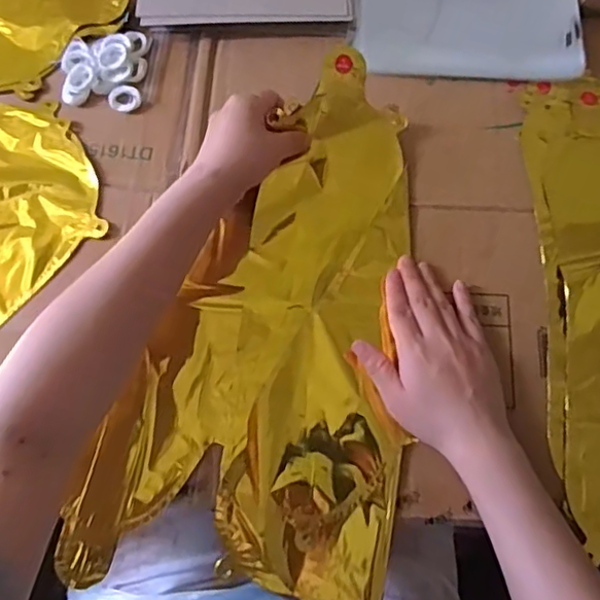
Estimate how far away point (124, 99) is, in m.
0.528
